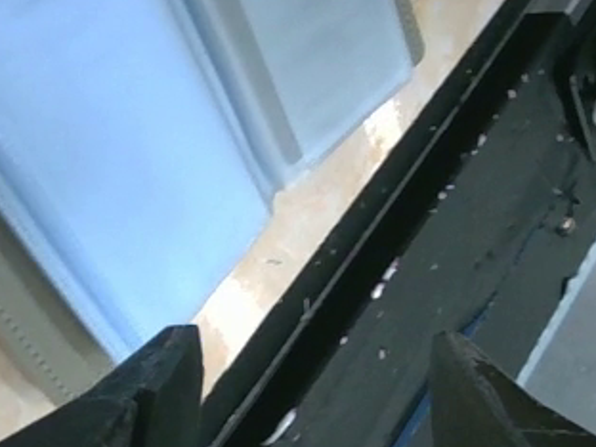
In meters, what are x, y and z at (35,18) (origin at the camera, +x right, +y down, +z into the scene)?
(-0.052, -0.040, 0.164)

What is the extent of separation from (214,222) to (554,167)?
0.204 metres

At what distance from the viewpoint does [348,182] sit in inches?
10.61

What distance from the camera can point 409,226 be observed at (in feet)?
0.992

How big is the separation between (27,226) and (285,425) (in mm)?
131

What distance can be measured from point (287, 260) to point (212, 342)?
0.115 feet

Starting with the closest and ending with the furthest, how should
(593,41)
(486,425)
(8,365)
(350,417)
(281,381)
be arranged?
(486,425) < (8,365) < (281,381) < (350,417) < (593,41)

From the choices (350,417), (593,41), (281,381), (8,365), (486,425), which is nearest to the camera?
(486,425)

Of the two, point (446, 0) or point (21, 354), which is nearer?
point (21, 354)

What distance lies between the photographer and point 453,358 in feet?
0.409

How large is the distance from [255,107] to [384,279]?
107 millimetres

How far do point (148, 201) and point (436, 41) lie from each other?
0.139 meters

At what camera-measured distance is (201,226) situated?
0.670ft

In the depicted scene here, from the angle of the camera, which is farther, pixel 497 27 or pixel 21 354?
pixel 497 27

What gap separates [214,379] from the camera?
0.802ft

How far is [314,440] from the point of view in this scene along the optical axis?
28.4cm

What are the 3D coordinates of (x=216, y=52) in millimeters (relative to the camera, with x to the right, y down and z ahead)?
(-19, -41, 199)

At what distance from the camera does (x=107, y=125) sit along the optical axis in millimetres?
181

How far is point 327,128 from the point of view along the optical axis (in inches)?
9.28

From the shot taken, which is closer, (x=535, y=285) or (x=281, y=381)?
(x=281, y=381)

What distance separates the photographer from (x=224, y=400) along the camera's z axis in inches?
10.11

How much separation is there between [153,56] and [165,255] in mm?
46

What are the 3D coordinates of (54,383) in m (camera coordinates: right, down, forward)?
(-0.060, 0.039, 0.203)
